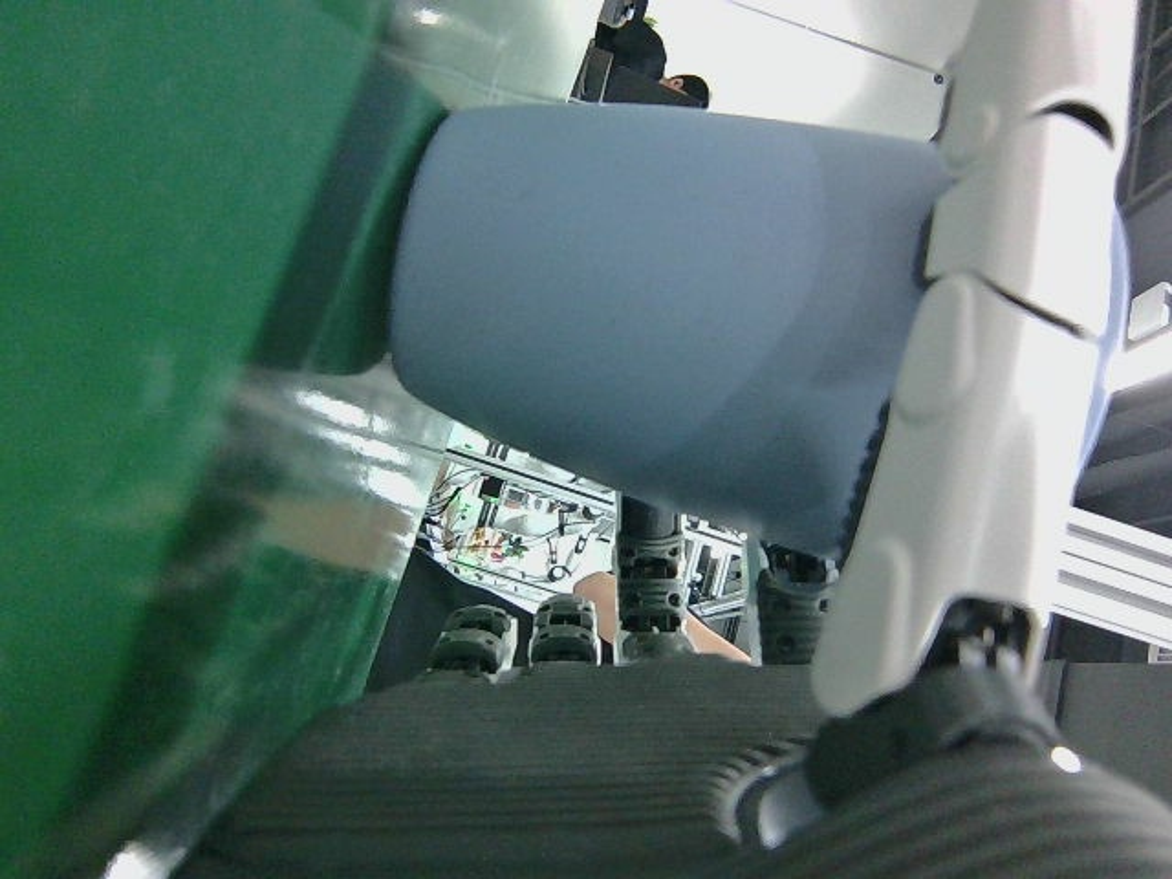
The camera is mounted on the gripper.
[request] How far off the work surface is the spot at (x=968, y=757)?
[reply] 0.077 m
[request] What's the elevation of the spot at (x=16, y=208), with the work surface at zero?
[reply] 0.000 m
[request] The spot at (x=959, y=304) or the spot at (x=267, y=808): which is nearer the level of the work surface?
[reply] the spot at (x=267, y=808)
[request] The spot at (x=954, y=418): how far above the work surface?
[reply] 0.071 m
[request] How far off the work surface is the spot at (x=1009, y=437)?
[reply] 0.075 m
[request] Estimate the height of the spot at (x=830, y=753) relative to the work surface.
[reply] 0.070 m
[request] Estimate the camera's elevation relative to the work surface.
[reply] 0.039 m
